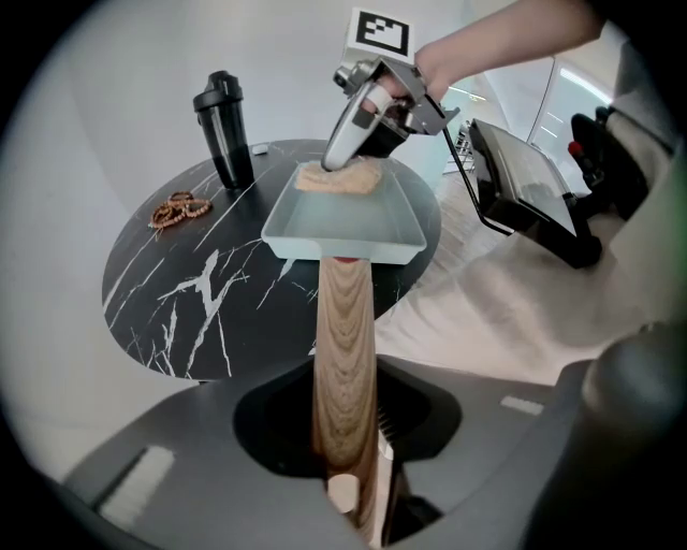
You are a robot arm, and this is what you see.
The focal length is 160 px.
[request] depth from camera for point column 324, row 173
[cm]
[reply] Looks like 17.1 centimetres.
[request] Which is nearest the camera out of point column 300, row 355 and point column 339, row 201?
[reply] That would be point column 300, row 355.
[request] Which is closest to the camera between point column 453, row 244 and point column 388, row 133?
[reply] I'd say point column 388, row 133.
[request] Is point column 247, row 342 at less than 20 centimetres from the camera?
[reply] Yes
